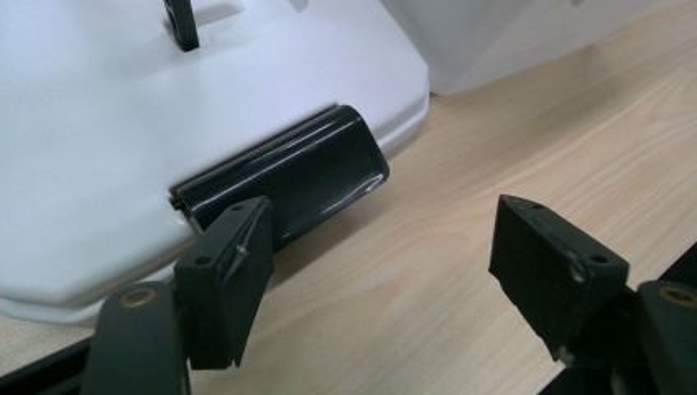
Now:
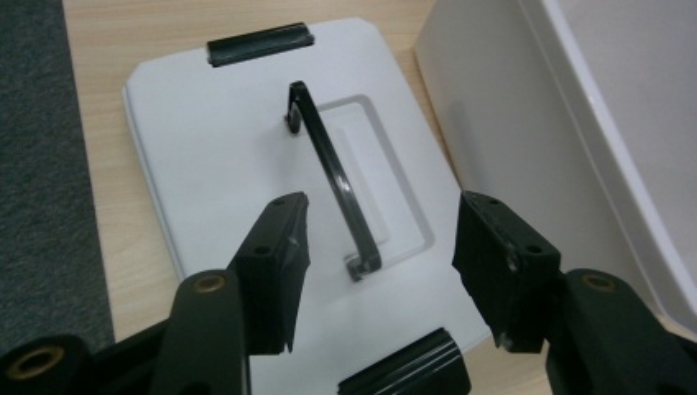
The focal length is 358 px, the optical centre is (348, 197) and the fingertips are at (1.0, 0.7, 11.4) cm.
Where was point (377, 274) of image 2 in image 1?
[223, 34]
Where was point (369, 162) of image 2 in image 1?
out of view
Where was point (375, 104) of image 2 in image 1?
out of view
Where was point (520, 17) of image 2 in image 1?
out of view
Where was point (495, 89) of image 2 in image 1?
out of view
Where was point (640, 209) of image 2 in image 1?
out of view
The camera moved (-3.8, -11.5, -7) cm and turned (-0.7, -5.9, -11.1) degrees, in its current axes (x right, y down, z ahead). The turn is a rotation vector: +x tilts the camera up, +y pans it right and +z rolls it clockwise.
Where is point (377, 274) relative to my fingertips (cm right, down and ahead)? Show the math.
Match in image 1: (223, 34)
Lens distortion: small
With the camera's turn undone = (223, 34) rotated by (0.7, 5.9, 11.1) degrees = (295, 16)
Parallax in y = 16 − 274 = -258 px
Pixels from centre = 16 − 197 = -181 px
Depth = (focal length × move down − pixels from centre × move ahead) / parallax = (358 × (-11.5) − (-181) × (-7)) / (-258) = (-4117 − 1267) / (-258) = -5384 / (-258) = 20.9 cm
Right of the camera = (x − centre x) × depth / focal length = (377 − 348) × 20.9 / 358 = 1.7 cm
Down from the camera = (y − centre y) × depth / focal length = (274 − 197) × 20.9 / 358 = 4.5 cm
From the fingertips = (right, down, depth) − fingertips = (1.7, 4.5, 20.9) − (1.0, 0.7, 11.4) = (0.7, 3.8, 9.5) cm
Would the fingertips close on that exact spot? no
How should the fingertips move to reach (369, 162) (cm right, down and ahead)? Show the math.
Match in image 1: out of view, so can't triangulate
Depth by eye ≈ 23.2 cm
Right of the camera = (x − centre x) × depth / focal length = (369 − 348) × 23.2 / 358 = 1.4 cm
Down from the camera = (y − centre y) × depth / focal length = (162 − 197) × 23.2 / 358 = -2.3 cm
From the fingertips = (right, down, depth) − fingertips = (1.4, -2.3, 23.2) − (1.0, 0.7, 11.4) = (0.4, -3.0, 11.8) cm
Would the fingertips close on that exact spot? no
